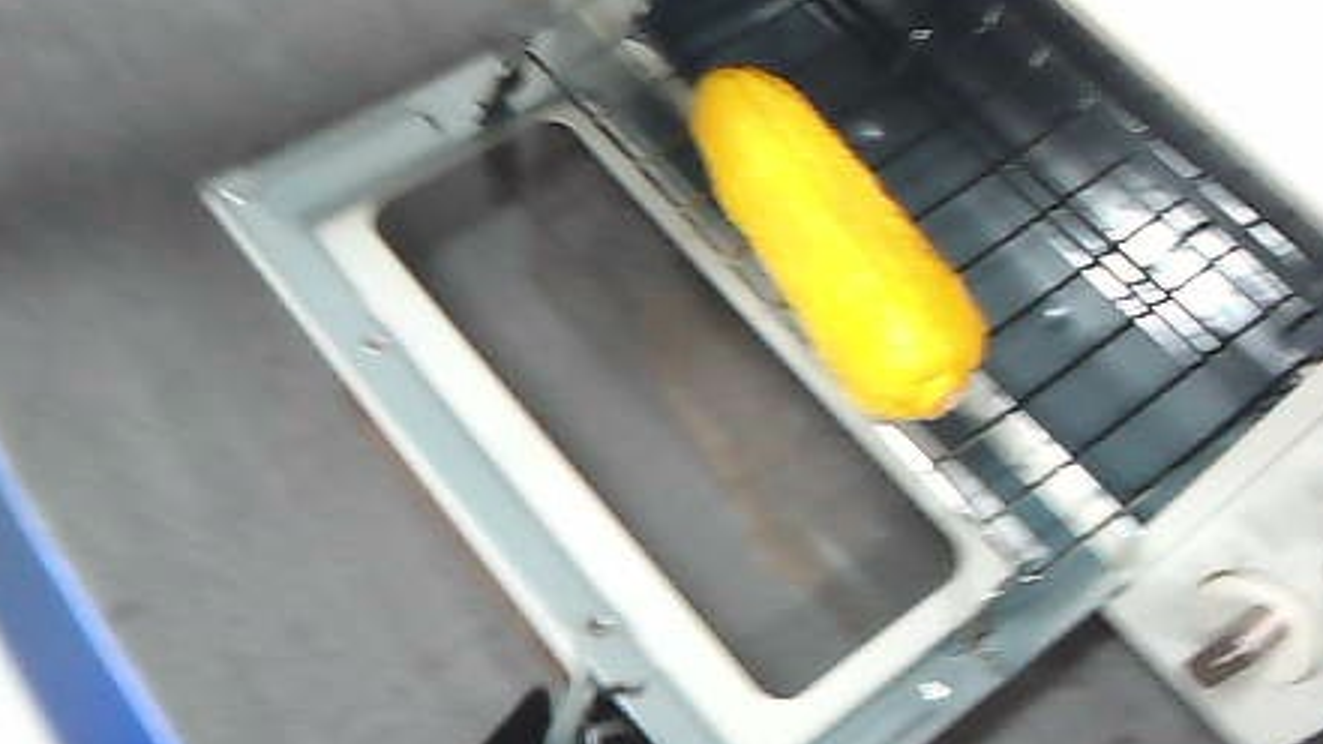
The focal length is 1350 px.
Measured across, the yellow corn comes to 1.5in.
